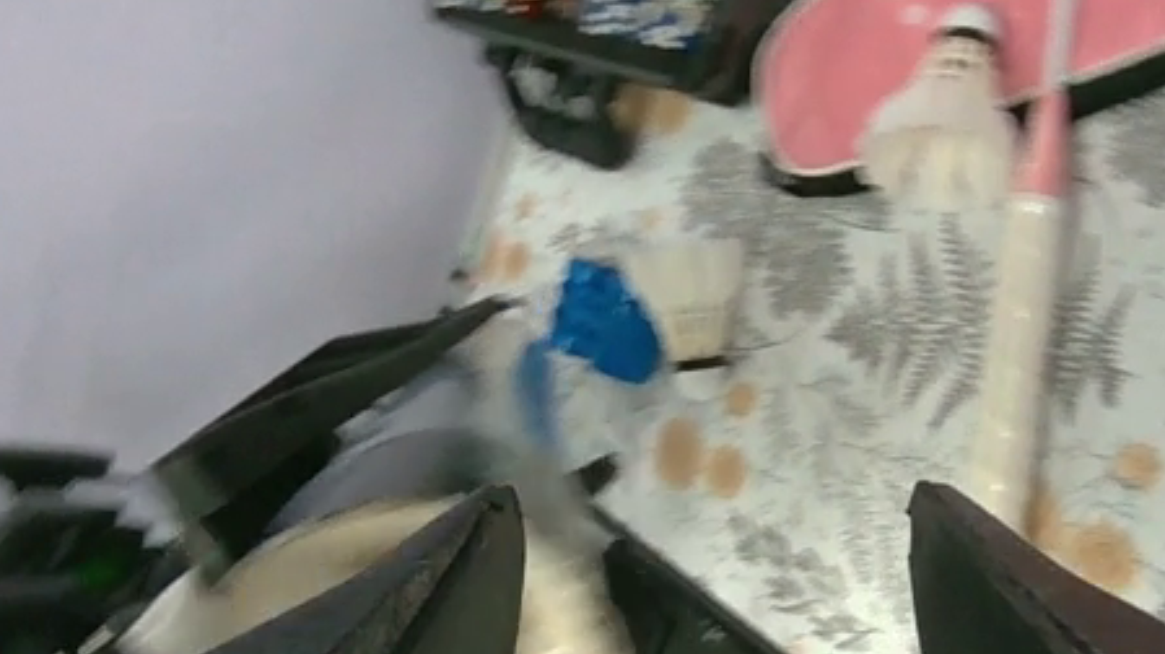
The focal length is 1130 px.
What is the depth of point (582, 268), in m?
0.662
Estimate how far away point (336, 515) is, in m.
0.184
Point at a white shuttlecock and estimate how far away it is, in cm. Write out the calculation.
Location: (681, 276)
Endpoints: (678, 243), (688, 365)
Size in the image = sqrt((688 - 678)^2 + (365 - 243)^2) = 122 px
Actual size ≈ 6.4 cm
Distance from the camera = focal length * actual size / size in the image = 1130 * 6.4 / 122 = 59.3 cm
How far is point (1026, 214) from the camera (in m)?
0.448
